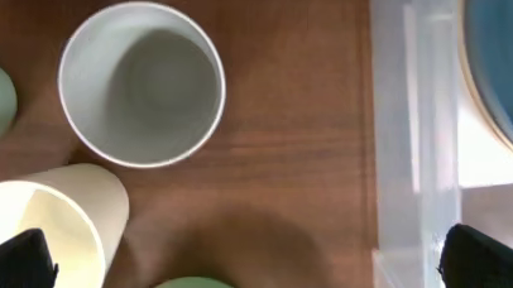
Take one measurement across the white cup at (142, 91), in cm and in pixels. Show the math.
Real size: about 7.7 cm
Opposite edges: (142, 1), (142, 167)
Size in pixels = 167 - 1 = 166 px
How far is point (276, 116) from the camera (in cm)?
27.6
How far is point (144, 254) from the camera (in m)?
0.283
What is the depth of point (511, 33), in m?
0.244
